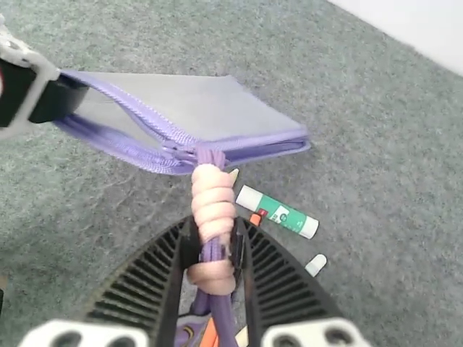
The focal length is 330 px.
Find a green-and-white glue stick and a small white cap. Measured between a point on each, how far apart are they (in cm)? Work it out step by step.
Green-and-white glue stick: at (251, 199), depth ≈ 31.7 cm
Small white cap: at (319, 262), depth ≈ 31.3 cm
Difference in the image plane ≈ 8.7 cm
Depth difference = 31.7 - 31.3 = 0.4 cm
Distance = √(difference in the image plane² + depth difference²) = √(8.7² + 0.4²) = 8.7 cm
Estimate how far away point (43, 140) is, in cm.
34.0
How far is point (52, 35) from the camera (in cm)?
40.2
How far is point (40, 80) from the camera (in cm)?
15.7
